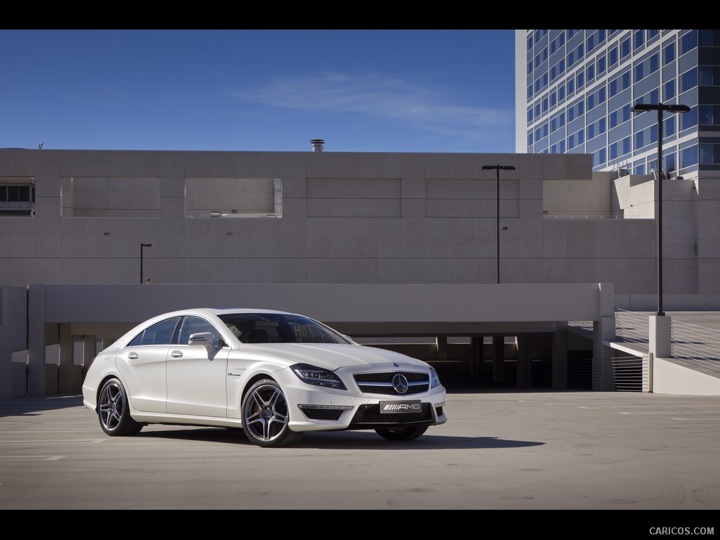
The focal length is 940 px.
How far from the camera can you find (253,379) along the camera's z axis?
10.0 meters

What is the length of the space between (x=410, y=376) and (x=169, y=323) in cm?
322

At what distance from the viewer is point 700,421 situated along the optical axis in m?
13.9

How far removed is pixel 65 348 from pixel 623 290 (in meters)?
37.0

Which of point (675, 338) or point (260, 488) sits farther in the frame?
point (675, 338)

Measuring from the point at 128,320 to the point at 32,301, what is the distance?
370 cm

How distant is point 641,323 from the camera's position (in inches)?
1667

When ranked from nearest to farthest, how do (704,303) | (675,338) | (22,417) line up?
(22,417)
(675,338)
(704,303)

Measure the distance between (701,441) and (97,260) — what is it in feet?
175

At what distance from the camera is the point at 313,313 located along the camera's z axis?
36.2 m

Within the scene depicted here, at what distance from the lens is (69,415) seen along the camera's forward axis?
16672mm

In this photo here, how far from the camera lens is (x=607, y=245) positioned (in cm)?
6209

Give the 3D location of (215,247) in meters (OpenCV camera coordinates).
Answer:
(-9.31, -1.47, 60.44)

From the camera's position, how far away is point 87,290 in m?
35.4

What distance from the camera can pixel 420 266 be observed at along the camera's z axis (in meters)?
61.8

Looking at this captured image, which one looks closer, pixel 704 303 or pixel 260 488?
pixel 260 488

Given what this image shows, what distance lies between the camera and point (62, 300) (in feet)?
117

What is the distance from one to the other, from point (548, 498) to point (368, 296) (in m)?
29.9

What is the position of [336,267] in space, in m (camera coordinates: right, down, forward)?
(-1.55, -0.16, 61.62)

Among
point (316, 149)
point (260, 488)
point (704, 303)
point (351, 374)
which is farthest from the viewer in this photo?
point (316, 149)

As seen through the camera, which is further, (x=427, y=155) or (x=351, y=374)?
(x=427, y=155)

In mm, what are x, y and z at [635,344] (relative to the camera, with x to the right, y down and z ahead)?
(9932, 2677, 33844)

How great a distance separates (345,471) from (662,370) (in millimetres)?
22370
